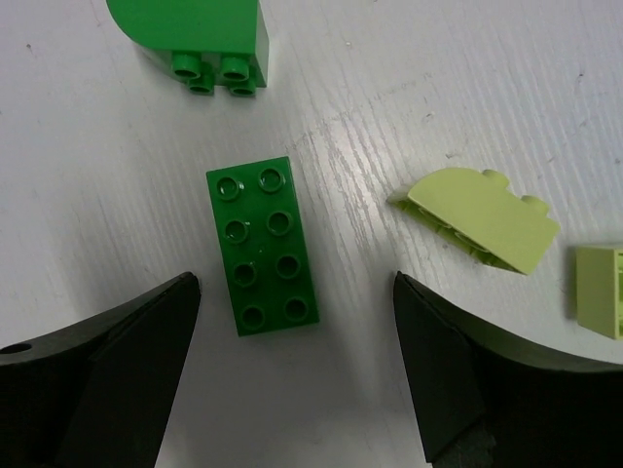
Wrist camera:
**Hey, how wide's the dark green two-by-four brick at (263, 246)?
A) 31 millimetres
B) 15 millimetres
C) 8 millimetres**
A

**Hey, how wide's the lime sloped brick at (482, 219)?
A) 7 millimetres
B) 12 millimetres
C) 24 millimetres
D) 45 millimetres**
D

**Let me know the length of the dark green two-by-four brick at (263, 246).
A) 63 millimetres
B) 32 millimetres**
A

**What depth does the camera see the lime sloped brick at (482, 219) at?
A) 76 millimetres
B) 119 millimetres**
B

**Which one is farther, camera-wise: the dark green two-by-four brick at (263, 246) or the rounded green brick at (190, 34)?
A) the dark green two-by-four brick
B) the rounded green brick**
A

